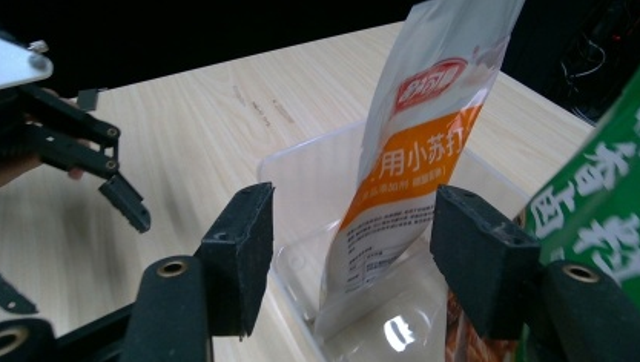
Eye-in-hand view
The orange-and-white packet at [413, 163] and the point at [243, 344]: distance (cm)? Return JSON.
Answer:
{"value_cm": 16.8}
How far from the camera would you say the orange-and-white packet at [413, 163] is (cm)? Return JSON.
Answer:
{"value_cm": 14.5}
Checking: how far is the point at [428, 161] from my camera right now (cm)? Return JSON.
Answer:
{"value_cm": 14.9}
checking depth order, the point at [91, 261] or the point at [232, 177] nearer the camera? Return JSON.
Answer:
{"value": "point at [91, 261]"}
Along the viewing direction, how far away is the point at [94, 134] (cm)? Return JSON.
Answer:
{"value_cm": 20.9}
